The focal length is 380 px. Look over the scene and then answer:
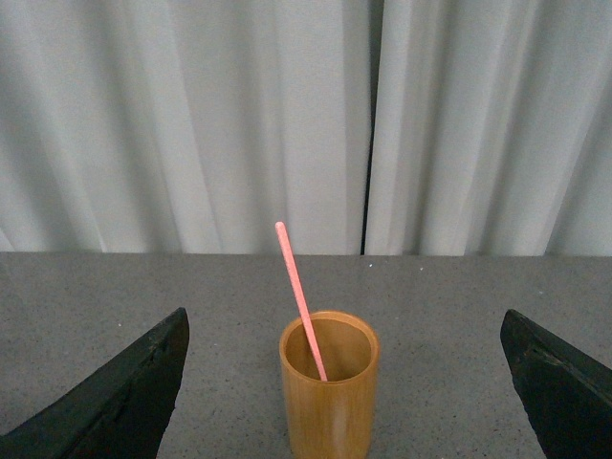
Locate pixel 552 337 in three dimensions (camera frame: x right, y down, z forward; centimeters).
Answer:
(5.6, 2.3, 8.6)

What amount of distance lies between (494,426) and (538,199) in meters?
0.381

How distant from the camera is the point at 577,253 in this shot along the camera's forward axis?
665 mm

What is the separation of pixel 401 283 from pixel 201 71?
1.366ft

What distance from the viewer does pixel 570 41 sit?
488mm

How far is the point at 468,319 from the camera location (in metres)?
0.512

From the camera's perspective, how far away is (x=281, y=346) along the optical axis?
0.308 metres

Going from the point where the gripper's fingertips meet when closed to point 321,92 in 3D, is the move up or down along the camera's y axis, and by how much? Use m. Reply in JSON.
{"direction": "up", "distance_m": 0.215}

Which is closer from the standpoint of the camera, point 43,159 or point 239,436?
point 239,436

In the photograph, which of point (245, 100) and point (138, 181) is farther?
point (138, 181)

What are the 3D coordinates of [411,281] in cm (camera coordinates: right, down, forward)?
(16.2, 7.3, 58.8)

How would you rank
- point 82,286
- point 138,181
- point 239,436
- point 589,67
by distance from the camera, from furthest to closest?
point 138,181 > point 82,286 > point 589,67 > point 239,436

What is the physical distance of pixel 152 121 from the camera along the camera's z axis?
574 millimetres

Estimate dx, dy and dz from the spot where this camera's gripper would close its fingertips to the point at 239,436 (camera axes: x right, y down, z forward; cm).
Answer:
(-7.4, 17.7, 27.4)

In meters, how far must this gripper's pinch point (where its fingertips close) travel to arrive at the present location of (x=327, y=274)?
0.507

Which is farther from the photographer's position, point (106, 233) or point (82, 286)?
point (106, 233)

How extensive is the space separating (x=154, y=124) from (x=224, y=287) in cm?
26.7

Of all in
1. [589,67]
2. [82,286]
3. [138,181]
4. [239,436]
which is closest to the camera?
[239,436]

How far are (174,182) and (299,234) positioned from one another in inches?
8.68

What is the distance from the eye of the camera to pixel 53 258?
2.178 feet

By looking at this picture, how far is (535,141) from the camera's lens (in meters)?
0.567

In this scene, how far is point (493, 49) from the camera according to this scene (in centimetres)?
47.9

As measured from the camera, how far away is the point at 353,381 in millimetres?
275

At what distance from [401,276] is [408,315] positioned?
8.8 centimetres

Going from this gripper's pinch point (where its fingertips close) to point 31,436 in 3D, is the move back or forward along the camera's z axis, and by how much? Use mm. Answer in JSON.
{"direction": "back", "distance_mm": 41}

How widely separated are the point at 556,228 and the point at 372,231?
325 mm

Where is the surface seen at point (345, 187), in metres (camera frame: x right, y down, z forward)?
(0.059, -0.071, 0.585)
